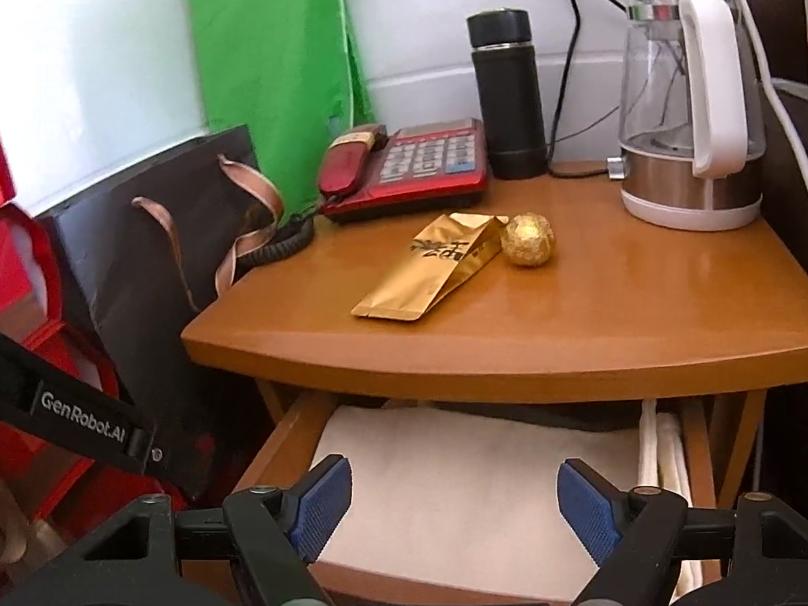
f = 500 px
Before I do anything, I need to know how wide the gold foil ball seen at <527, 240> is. ~3.8 cm.
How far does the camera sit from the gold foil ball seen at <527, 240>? ~33.8 cm.
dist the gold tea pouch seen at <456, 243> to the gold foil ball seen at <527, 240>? ~5.1 cm.
